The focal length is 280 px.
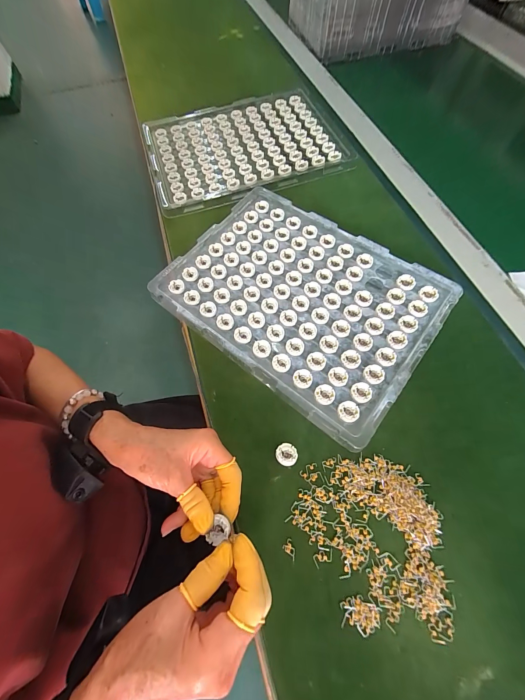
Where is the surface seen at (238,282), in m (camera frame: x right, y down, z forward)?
(-0.034, -0.096, 0.387)

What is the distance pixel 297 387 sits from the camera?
328mm

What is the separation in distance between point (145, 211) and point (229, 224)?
1.395m

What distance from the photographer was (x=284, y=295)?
378 mm

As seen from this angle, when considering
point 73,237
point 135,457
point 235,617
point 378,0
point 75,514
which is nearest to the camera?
point 235,617

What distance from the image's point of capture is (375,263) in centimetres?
39.0

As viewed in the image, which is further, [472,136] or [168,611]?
[472,136]

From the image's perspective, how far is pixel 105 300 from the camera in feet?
4.730

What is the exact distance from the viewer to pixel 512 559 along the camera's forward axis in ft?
0.876

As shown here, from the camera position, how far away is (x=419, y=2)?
592 mm

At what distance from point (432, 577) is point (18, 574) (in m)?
0.344

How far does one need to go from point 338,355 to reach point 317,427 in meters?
0.090

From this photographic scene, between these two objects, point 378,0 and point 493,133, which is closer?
point 378,0

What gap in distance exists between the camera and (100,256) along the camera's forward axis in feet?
4.725

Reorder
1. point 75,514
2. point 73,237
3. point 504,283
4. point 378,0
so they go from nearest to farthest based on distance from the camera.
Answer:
1. point 75,514
2. point 504,283
3. point 378,0
4. point 73,237

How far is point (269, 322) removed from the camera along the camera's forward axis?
1.191ft

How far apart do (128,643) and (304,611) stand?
5.92 inches

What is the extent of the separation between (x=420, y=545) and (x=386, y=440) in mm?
96

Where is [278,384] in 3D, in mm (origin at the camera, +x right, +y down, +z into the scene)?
(19, 39, 324)

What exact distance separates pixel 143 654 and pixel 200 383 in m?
0.226

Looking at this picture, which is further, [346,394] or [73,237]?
[73,237]

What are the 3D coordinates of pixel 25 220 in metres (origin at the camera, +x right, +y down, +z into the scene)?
(-1.305, -0.714, 1.455)

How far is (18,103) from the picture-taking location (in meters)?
1.758
